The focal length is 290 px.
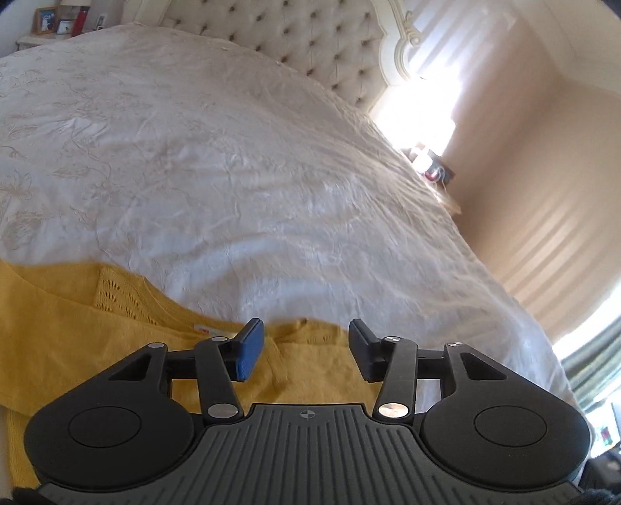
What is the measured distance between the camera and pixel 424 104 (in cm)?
150.5

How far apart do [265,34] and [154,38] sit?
568 millimetres

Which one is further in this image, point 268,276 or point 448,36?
point 448,36

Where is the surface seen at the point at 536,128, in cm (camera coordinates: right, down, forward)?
(168.3, -96.6, 147.1)

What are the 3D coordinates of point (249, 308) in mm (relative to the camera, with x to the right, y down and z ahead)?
(-67, 56, 325)

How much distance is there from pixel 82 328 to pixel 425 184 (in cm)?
130.0

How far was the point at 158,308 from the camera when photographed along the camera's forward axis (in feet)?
0.86

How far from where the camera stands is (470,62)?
4.329 feet

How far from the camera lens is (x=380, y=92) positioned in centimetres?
142.6

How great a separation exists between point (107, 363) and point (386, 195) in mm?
826

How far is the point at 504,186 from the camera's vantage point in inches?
66.48

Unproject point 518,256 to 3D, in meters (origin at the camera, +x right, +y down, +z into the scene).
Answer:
(1.269, -0.020, 1.422)

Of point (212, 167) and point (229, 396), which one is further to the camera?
point (212, 167)

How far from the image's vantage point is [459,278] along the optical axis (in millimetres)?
671

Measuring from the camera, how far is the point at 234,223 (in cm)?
40.1

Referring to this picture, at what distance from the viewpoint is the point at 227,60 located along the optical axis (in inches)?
37.41

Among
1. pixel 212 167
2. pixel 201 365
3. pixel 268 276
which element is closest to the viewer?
pixel 201 365

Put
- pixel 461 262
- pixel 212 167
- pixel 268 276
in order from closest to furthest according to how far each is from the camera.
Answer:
pixel 268 276 → pixel 212 167 → pixel 461 262

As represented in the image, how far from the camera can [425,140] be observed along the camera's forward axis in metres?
1.63

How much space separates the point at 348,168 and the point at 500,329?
612 mm

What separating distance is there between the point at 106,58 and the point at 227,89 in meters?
0.46

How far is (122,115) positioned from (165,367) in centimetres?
57.6

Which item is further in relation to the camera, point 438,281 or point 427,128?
point 427,128
